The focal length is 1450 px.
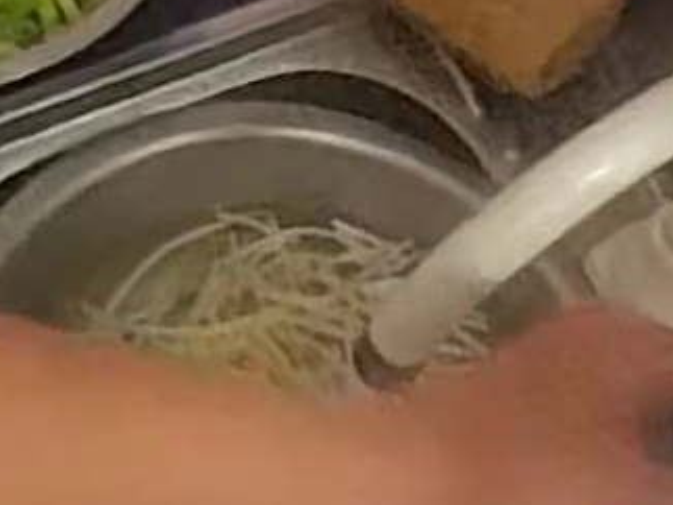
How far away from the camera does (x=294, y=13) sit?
760 mm

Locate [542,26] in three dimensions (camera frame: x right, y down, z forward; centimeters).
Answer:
(9.8, -10.9, 70.5)

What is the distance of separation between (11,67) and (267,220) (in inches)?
6.38

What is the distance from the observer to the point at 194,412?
1.181 feet

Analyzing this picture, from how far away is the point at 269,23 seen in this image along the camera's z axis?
2.481 ft

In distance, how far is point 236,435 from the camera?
0.358 metres

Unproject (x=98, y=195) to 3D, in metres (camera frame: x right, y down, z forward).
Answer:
(-0.122, -0.029, 0.737)

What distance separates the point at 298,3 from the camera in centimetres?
75.9

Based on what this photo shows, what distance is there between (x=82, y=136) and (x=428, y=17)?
0.605 feet

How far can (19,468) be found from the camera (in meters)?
0.364

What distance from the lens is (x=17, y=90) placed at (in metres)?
0.727

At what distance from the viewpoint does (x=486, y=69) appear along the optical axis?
72.3 cm

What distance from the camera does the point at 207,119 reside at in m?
0.731

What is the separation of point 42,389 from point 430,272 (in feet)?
0.456

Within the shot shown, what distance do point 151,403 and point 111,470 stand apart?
0.064ft

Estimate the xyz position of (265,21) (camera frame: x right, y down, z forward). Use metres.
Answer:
(-0.037, -0.121, 0.757)
